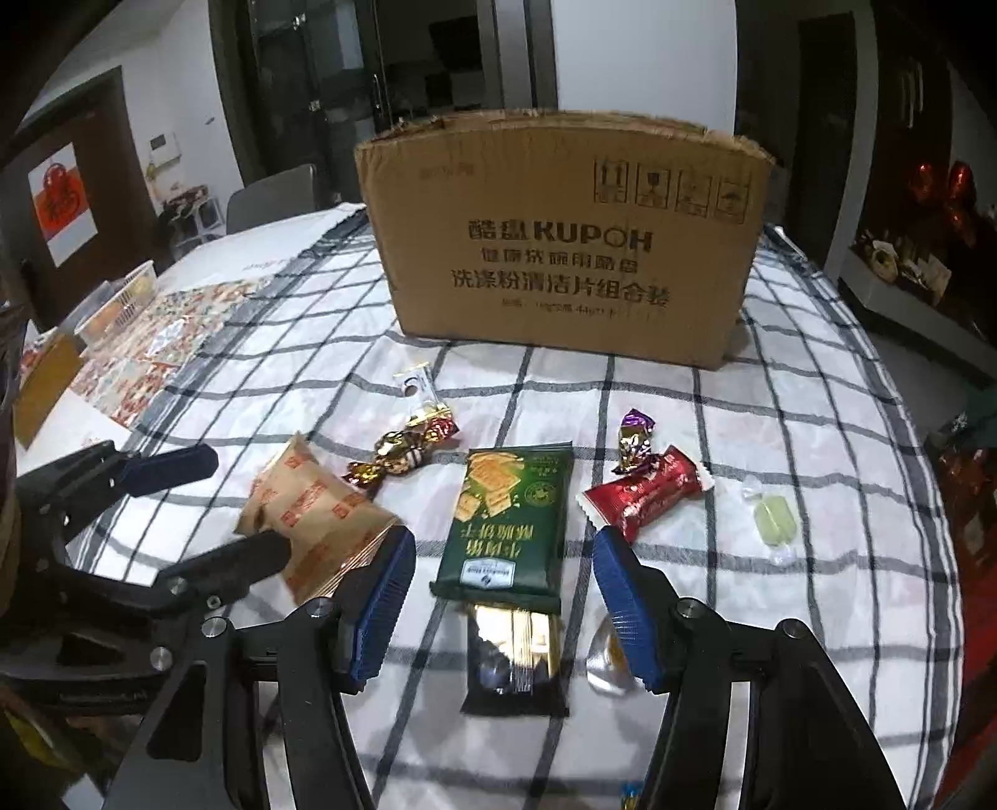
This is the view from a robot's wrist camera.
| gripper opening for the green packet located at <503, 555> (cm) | 4.7 |
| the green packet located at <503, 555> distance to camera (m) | 0.145 |
